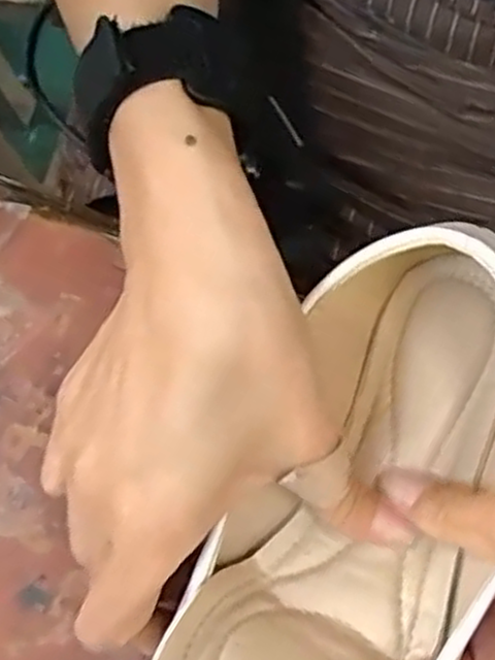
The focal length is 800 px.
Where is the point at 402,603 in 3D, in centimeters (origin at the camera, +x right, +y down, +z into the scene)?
(5.1, 9.0, 25.6)

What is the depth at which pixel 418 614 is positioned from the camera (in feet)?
0.83

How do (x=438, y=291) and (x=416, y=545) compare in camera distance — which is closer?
(x=416, y=545)

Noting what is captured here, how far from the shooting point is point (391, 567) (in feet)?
0.86

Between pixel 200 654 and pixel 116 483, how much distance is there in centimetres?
5.4

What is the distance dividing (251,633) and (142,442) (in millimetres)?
67

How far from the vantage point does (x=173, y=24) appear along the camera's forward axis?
0.25m

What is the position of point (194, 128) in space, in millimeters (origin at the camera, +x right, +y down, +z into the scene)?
(-15, -58, 235)

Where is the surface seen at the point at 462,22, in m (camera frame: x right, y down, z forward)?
(0.084, -0.119, 0.307)

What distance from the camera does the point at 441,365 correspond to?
0.28 m

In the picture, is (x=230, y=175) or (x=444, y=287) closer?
(x=230, y=175)

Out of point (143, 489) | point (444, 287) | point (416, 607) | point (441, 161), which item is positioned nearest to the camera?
point (143, 489)

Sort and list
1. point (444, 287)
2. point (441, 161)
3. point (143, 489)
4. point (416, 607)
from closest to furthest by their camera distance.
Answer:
point (143, 489) → point (416, 607) → point (444, 287) → point (441, 161)

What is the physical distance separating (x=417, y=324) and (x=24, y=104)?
1.04 metres

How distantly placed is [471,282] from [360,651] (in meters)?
0.13

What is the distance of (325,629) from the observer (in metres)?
0.25

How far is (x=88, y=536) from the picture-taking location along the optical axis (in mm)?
250

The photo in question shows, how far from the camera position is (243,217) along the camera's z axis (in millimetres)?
231

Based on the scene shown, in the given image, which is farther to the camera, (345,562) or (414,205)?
(414,205)

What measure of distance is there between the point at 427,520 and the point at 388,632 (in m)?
0.04

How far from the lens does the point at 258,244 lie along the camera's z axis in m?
0.23

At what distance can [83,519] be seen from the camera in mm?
249

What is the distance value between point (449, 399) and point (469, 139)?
124mm
